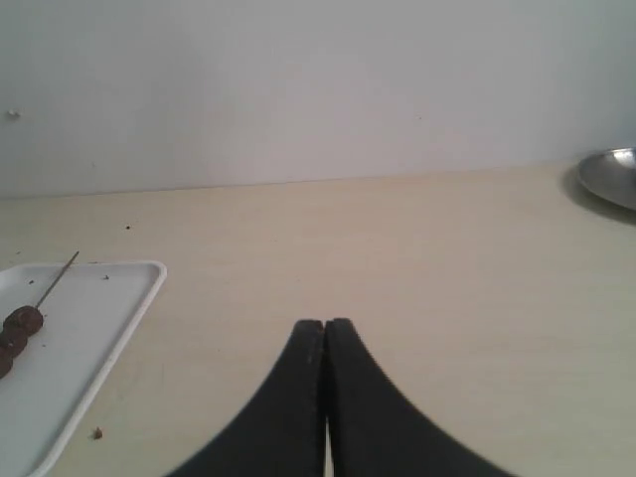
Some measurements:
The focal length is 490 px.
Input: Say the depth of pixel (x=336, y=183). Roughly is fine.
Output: 67 cm
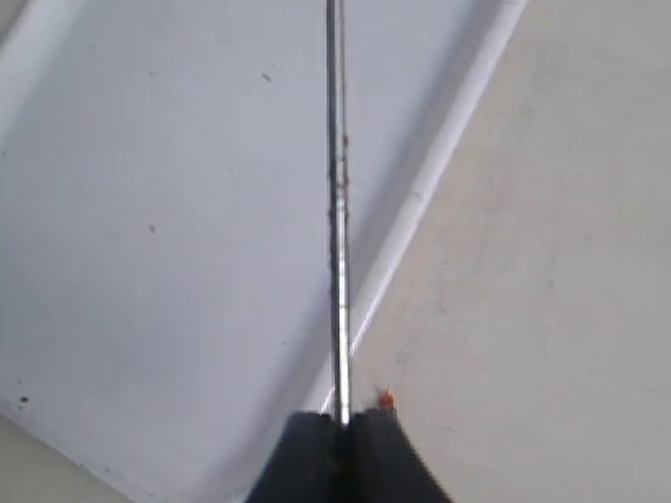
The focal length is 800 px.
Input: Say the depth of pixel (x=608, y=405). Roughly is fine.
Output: 21 cm
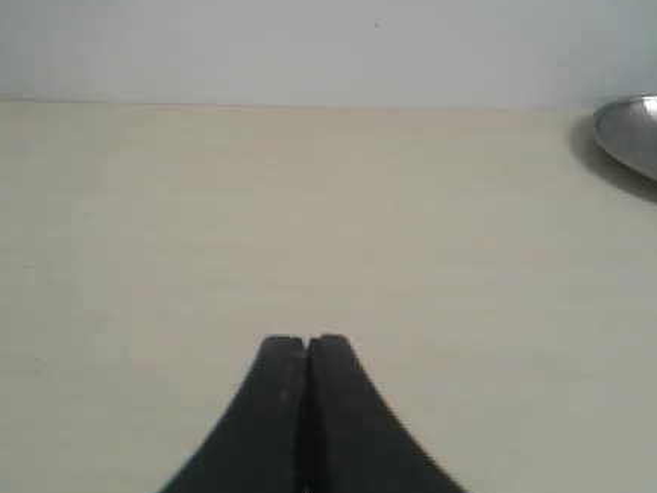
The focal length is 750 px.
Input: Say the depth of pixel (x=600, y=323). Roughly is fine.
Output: 43 cm
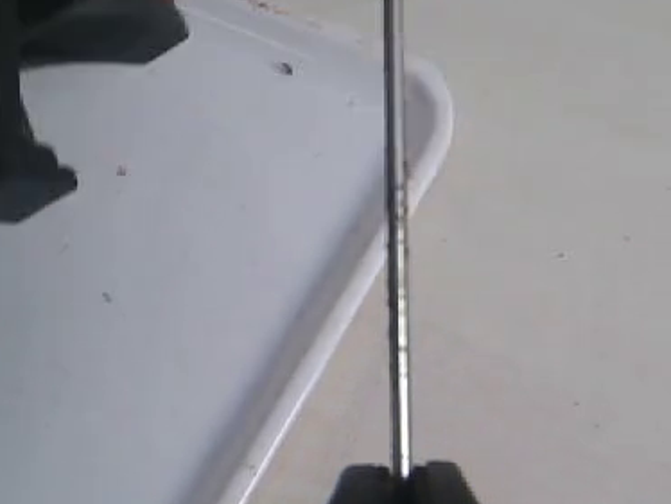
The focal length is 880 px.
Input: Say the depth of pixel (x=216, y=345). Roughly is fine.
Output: 27 cm
